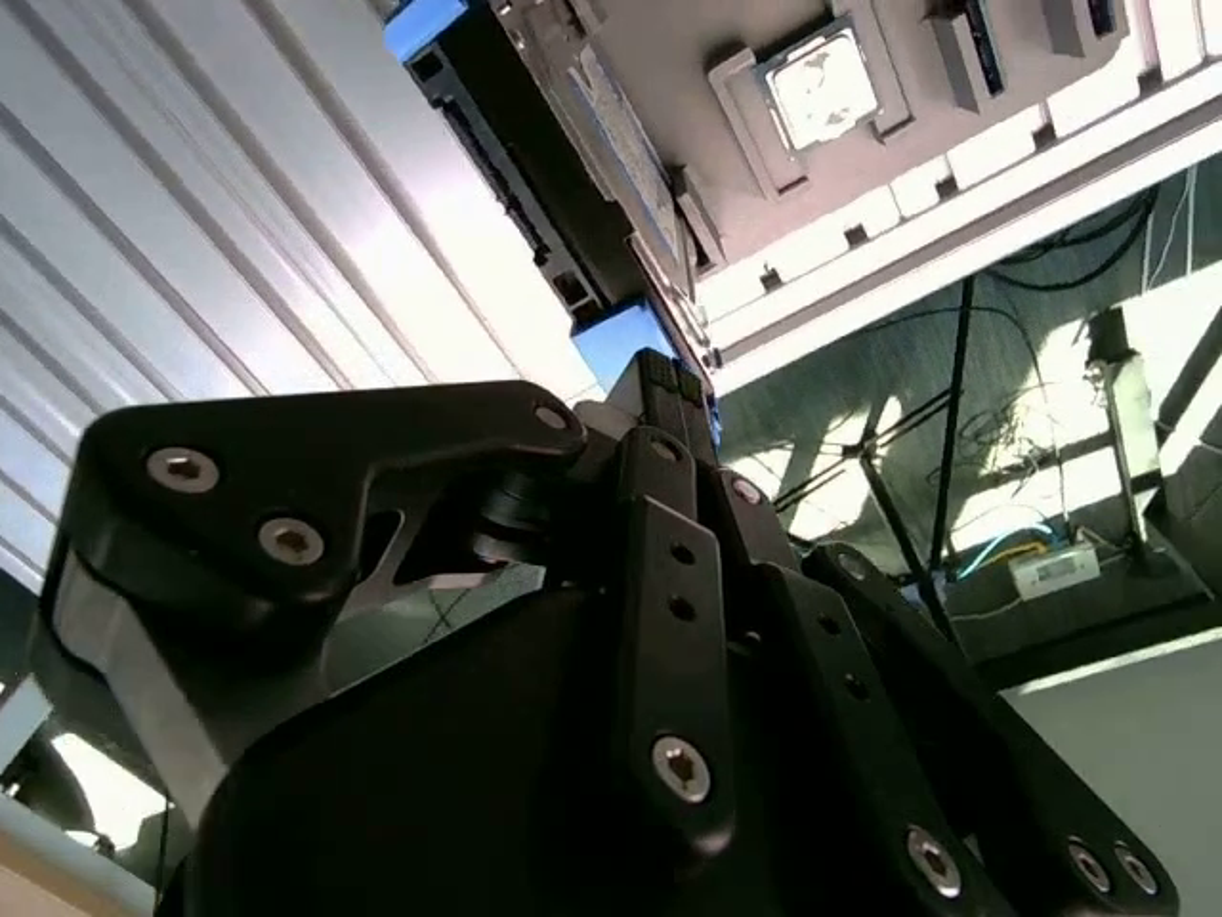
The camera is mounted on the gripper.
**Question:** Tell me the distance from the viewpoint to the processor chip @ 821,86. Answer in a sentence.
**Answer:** Along the camera's viewing axis, the processor chip @ 821,86 is 27.4 cm out.

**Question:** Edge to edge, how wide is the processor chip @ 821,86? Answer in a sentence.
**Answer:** The width across the processor chip @ 821,86 works out to 3.5 cm.

